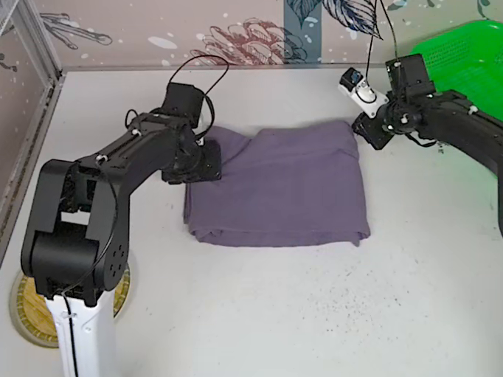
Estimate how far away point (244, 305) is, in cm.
89.1
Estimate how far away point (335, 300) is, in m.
0.893
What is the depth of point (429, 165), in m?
1.057
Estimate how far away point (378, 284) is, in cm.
91.3
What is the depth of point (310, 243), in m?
0.942
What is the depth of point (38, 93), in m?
1.275
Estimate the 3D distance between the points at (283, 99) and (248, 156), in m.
0.268
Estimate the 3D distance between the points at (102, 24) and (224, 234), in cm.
58.8
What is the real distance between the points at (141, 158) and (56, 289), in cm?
17.2
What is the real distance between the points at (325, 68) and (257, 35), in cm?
18.5
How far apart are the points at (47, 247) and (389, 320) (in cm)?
56.4
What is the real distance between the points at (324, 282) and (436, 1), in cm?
65.2
